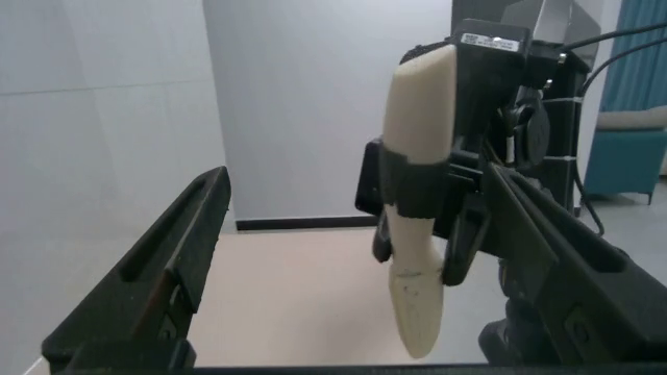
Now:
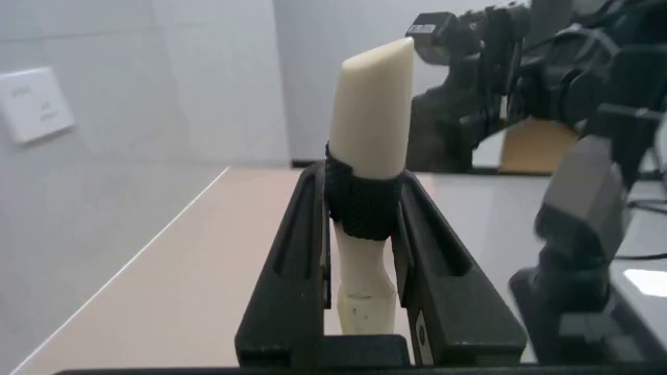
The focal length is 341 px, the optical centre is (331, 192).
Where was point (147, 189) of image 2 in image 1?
[54, 280]
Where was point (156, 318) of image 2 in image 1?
out of view
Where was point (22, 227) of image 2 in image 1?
out of view
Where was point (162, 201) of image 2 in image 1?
[74, 293]
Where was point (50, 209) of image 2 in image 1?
out of view
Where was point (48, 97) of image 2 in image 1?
out of view
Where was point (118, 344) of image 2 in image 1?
out of view
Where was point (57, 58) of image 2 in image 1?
out of view
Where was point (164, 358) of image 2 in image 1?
out of view
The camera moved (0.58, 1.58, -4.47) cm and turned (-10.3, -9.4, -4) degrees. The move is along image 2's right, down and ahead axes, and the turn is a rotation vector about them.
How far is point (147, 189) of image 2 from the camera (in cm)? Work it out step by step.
In image 1: (54, 280)
Lens distortion: small
Without the rotation = (54, 280) rotated by (10.3, 9.4, 4) degrees = (139, 196)
Disparity in x = 139 - 147 = -8 px, too small to triangulate
Depth by eye ≈ 71.2 cm
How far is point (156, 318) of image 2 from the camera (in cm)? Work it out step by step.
In image 1: out of view, so can't triangulate
Depth by eye ≈ 51.5 cm
